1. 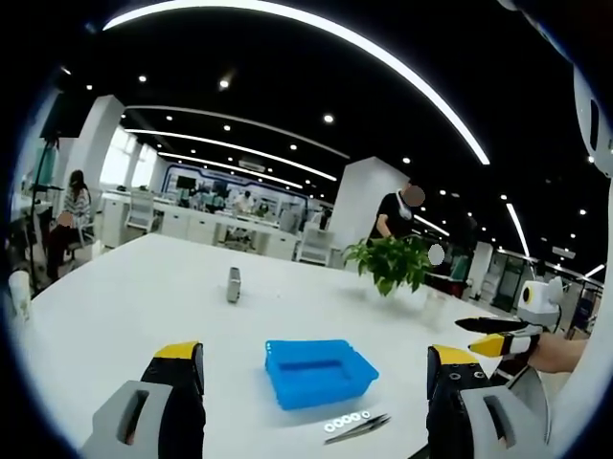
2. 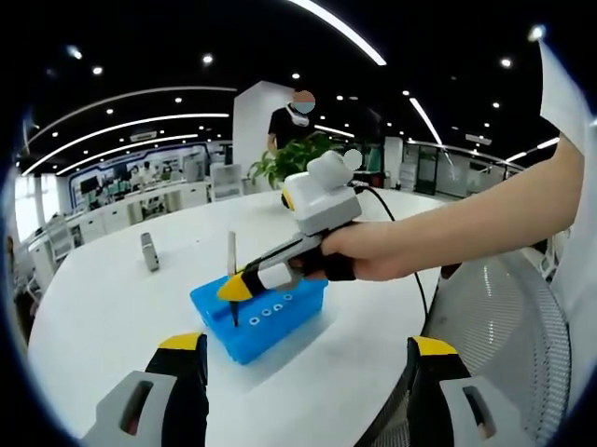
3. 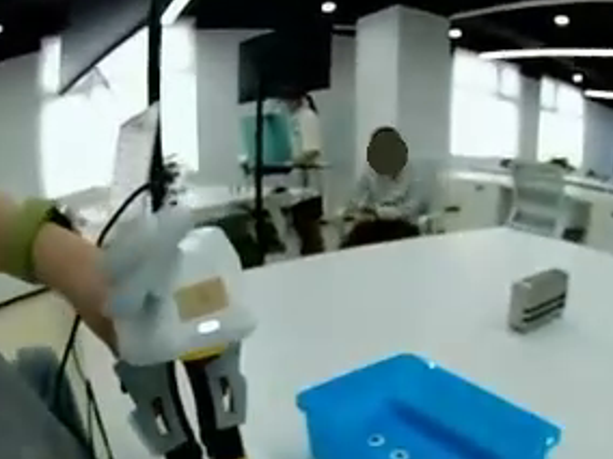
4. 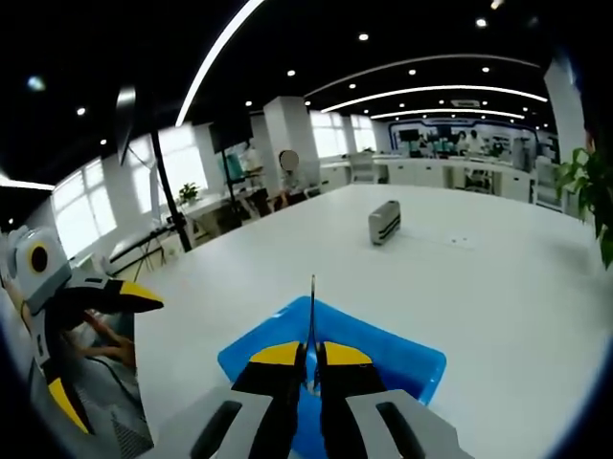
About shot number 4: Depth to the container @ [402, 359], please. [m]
0.14 m
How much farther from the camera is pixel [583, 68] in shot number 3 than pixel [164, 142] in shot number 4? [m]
2.29 m
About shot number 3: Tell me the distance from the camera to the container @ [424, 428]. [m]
0.35 m
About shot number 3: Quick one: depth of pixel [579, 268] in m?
0.86 m
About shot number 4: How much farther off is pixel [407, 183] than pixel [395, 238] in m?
1.92 m
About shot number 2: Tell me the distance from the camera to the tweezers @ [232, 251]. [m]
0.21 m
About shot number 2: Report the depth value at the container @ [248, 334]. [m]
0.18 m
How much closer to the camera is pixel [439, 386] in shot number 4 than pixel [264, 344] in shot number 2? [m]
0.08 m
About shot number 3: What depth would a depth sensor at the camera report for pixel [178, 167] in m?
3.36 m
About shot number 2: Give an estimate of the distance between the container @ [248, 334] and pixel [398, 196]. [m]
1.40 m
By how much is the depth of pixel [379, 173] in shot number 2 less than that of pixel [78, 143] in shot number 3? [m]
2.13 m
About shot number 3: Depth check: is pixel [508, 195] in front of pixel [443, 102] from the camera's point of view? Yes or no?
Yes
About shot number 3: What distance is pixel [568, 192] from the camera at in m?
2.84 m
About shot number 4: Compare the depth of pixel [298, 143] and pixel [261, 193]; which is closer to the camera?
Pixel [261, 193]
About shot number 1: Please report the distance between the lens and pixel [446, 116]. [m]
1.31 m
